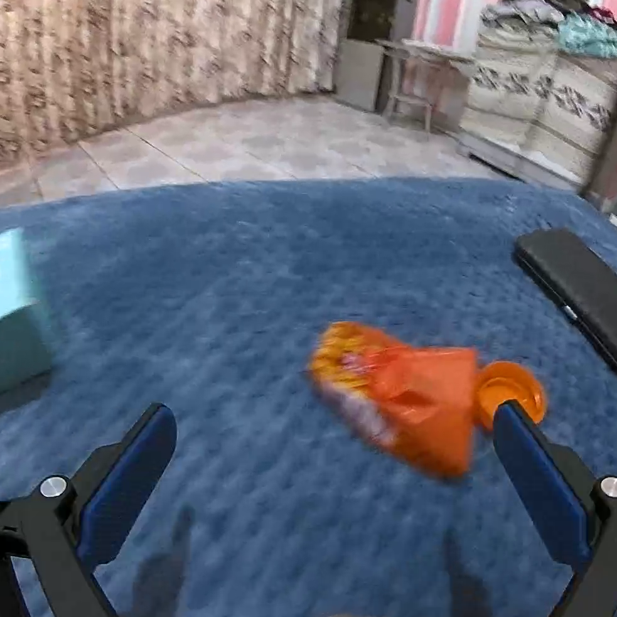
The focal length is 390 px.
[request] Camera's view: is rightward or leftward the way to push the orange round lid near 504,381 so it ends up touching the orange snack wrapper near 407,398?
Options: leftward | rightward
[reply] leftward
[request] Would the orange snack wrapper near 407,398 be cut away before the middle if you cropped the photo bit by bit from its left side?
Options: yes | no
[reply] no
